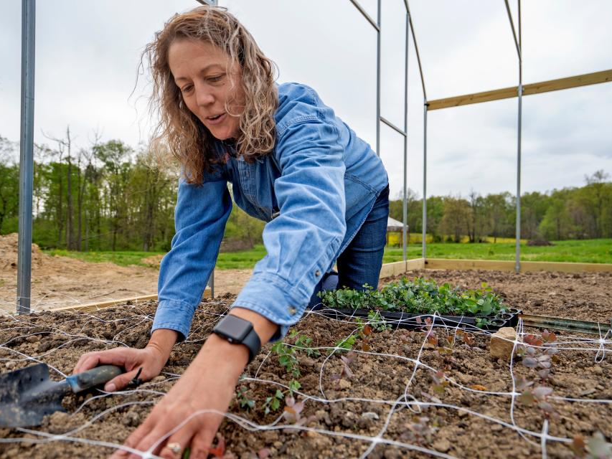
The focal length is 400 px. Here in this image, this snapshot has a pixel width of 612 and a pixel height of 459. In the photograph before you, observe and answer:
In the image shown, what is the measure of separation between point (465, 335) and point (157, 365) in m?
0.99

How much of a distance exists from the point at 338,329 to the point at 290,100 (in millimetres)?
869

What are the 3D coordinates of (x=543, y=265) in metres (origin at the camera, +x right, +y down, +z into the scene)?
(2.69, 0.40, 4.48)

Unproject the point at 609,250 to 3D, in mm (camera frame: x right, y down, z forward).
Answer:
(5908, 412, 7714)

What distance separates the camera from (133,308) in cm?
185

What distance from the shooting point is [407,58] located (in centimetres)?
448

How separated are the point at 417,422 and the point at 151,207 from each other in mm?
5793

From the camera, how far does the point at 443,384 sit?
39.1 inches

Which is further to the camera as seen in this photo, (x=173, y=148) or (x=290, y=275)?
(x=173, y=148)

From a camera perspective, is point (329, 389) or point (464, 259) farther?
point (464, 259)

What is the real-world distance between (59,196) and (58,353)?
12.3ft

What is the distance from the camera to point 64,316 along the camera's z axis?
164cm

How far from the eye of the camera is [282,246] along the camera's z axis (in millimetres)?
790

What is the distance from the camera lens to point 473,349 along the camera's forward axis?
1.28 meters

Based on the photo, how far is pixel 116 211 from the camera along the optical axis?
221 inches

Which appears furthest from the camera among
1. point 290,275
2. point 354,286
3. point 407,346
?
point 354,286

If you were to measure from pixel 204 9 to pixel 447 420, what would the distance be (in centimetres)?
125

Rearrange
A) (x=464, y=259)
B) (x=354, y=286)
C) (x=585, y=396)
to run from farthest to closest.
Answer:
(x=464, y=259) > (x=354, y=286) > (x=585, y=396)

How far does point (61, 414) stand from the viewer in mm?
829

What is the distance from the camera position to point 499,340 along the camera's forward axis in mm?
1206

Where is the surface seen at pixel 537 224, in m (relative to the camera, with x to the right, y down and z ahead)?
(5.43, -0.11, 9.31)

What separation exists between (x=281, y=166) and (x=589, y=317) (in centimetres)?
193
